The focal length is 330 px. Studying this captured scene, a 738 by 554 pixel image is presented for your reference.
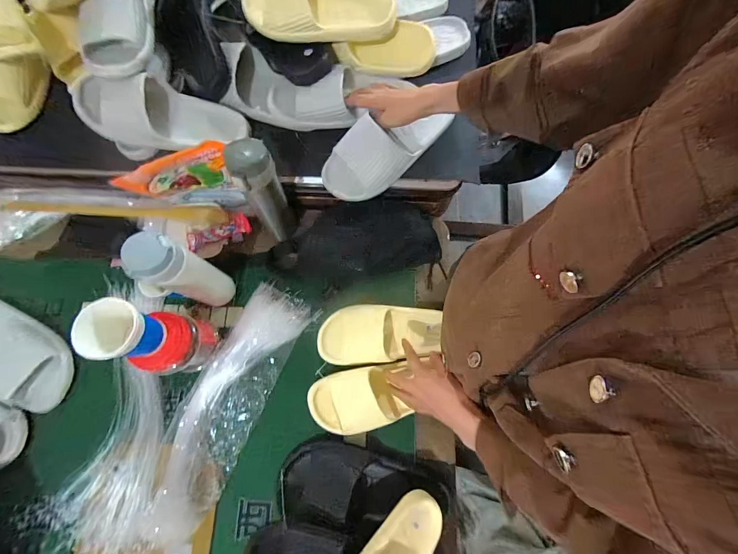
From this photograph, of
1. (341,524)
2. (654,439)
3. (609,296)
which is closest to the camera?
(654,439)

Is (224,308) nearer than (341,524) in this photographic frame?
No

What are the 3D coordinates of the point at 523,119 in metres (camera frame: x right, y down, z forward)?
(0.197, -0.200, 0.417)

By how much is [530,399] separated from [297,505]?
0.395 metres

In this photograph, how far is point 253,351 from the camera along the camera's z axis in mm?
571

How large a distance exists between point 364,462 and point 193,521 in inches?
11.07

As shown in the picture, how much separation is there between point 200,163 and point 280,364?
1.175ft

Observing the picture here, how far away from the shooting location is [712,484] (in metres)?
0.154

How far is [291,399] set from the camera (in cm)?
58.8

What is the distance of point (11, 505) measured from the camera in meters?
0.541

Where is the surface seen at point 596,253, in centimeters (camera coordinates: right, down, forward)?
(14.8, -1.5, 21.4)

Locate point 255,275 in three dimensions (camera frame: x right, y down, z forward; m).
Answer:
(-0.228, -0.004, 0.661)

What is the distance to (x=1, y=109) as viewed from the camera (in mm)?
584

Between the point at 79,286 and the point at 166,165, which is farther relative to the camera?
the point at 79,286

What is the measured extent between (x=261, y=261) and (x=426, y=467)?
0.482m

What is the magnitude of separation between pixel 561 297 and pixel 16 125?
36.05 inches

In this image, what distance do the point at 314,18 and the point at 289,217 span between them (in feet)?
1.061

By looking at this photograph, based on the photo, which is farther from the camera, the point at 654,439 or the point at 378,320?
the point at 378,320

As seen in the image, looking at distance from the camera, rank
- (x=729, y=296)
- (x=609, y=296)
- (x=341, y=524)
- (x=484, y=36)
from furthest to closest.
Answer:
(x=484, y=36)
(x=341, y=524)
(x=609, y=296)
(x=729, y=296)

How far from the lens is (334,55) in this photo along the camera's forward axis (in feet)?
1.859

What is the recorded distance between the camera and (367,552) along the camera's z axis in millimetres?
429

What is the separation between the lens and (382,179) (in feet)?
1.856

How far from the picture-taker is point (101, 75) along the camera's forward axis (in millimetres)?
515
